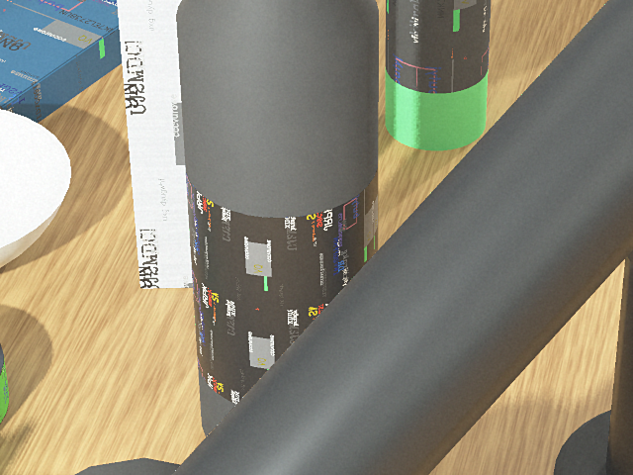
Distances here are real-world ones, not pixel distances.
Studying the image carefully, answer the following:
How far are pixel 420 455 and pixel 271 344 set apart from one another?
25.9 cm

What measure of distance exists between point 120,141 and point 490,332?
570 mm

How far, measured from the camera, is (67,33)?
1.30 m

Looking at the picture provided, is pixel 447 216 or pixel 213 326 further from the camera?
pixel 213 326

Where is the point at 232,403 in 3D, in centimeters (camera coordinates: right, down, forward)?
(-4.0, 7.9, 100.7)

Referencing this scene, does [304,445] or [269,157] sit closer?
[304,445]

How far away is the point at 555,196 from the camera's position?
28.29 inches

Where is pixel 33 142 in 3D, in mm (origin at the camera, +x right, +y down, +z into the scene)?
(-159, -53, 1191)

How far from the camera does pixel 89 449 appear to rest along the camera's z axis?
3.413ft

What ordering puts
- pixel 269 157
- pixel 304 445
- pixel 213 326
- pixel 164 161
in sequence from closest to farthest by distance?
pixel 304 445 < pixel 269 157 < pixel 213 326 < pixel 164 161

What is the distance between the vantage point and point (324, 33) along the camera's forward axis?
0.89m

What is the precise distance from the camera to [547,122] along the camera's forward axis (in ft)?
2.39

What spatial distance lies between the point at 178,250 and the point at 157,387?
84mm

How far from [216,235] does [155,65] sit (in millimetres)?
139

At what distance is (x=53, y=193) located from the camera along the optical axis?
1163 mm

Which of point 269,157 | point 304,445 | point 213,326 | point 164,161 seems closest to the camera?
point 304,445

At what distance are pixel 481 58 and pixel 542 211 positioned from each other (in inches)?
19.97

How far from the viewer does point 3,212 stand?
1.19 meters

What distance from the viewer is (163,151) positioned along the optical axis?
108.6 cm

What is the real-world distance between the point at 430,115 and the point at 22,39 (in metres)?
0.26

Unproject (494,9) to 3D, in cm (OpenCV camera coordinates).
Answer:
(11.4, -14.7, 136.6)

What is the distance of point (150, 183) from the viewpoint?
1.10 m
